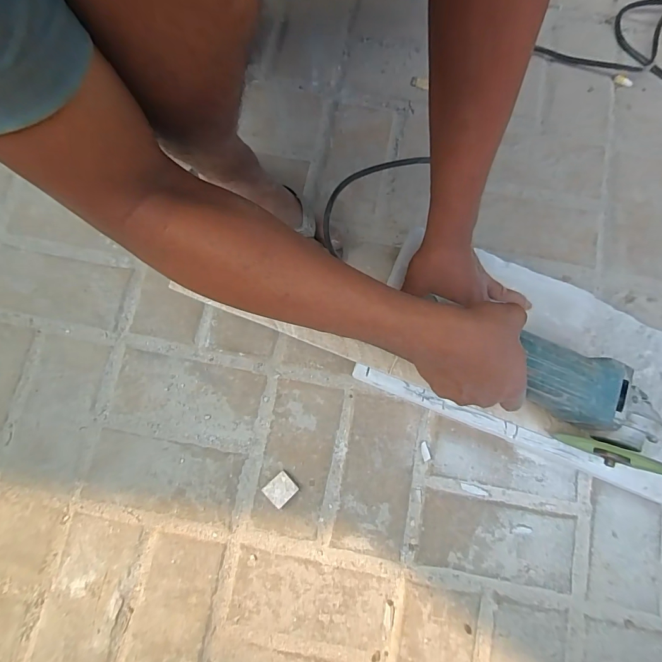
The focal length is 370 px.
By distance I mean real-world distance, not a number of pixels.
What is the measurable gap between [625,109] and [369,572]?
0.771 meters

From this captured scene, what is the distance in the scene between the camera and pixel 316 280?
258mm

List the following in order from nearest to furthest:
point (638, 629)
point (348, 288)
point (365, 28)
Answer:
point (348, 288)
point (638, 629)
point (365, 28)

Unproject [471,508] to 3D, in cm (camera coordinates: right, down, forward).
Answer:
(17.9, 22.6, 47.4)

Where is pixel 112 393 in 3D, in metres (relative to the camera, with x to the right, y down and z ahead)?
(-0.291, 0.083, 0.495)

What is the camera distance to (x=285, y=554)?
0.465 meters

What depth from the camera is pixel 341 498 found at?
47.4cm

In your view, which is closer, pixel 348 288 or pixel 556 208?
pixel 348 288

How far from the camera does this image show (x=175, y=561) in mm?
461

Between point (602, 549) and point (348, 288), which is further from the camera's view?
point (602, 549)

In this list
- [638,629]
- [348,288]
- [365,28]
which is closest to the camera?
[348,288]

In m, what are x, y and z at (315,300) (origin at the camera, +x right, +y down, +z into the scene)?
(-0.011, -0.021, 0.259)

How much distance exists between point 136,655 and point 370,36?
3.019 feet

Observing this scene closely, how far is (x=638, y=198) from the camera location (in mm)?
554

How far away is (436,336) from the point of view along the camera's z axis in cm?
27.7

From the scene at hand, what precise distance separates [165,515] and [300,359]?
10.21 inches

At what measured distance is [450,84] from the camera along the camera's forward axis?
0.284 metres

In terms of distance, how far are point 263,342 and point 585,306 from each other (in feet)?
1.318

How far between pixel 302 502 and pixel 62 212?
0.516 m

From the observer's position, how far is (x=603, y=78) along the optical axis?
0.583m

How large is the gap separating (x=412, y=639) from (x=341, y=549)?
13.1 centimetres

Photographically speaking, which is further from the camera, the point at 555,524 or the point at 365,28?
the point at 365,28

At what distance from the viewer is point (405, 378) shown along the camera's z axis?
0.412 metres
